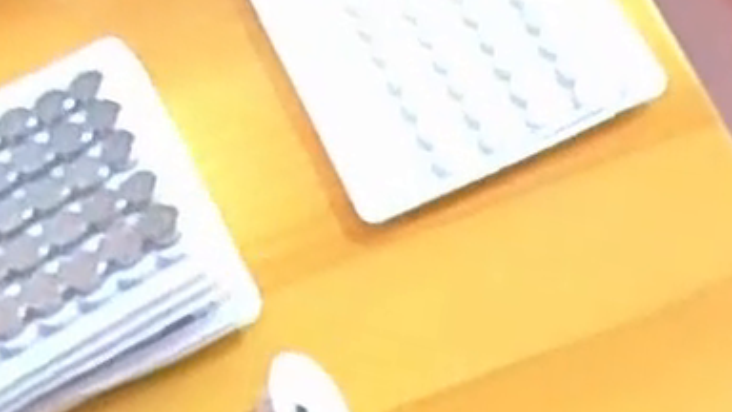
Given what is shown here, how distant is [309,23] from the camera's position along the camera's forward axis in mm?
458

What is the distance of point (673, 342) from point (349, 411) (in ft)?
0.29

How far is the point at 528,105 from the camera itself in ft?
1.43

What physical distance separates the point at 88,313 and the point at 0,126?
0.07 meters

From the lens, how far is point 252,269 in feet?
1.40

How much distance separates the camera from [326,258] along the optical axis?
0.42 metres

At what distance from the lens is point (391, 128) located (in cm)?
43.7

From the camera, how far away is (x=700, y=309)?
0.39 m

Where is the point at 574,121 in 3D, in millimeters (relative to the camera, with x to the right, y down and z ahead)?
(62, -25, 433)

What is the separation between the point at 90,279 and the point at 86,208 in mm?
22

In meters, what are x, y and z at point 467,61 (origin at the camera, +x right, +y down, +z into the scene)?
(0.031, -0.043, 0.444)

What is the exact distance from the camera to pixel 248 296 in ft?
1.38

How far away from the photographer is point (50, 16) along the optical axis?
19.42 inches

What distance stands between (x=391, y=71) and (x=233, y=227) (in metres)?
0.07

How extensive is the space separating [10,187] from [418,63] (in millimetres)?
122

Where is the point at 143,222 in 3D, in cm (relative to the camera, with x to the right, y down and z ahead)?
(-5.9, 0.4, 40.2)

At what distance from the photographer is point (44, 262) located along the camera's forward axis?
40.6cm
